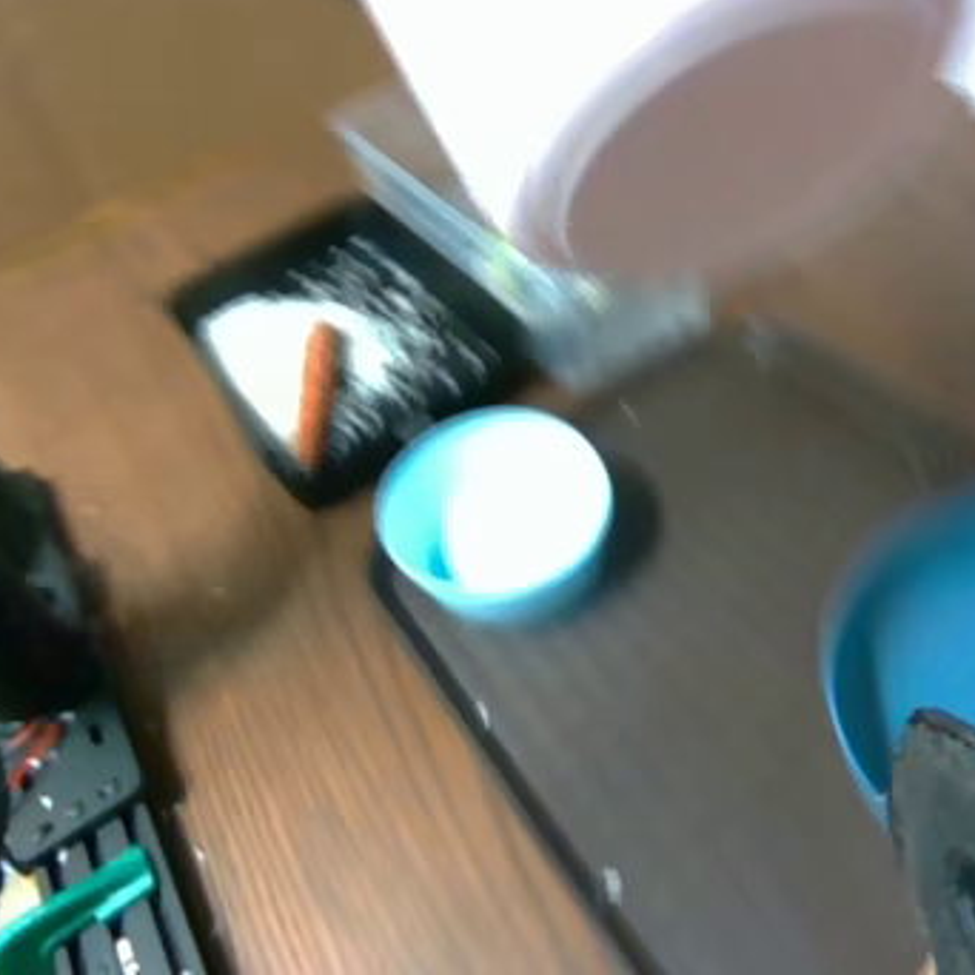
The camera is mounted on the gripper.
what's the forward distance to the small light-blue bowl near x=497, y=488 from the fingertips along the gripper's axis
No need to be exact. 41 cm.
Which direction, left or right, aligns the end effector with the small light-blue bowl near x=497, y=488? Right.
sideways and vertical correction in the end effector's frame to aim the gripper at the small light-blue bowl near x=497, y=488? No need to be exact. Right by 4 cm; down by 17 cm.
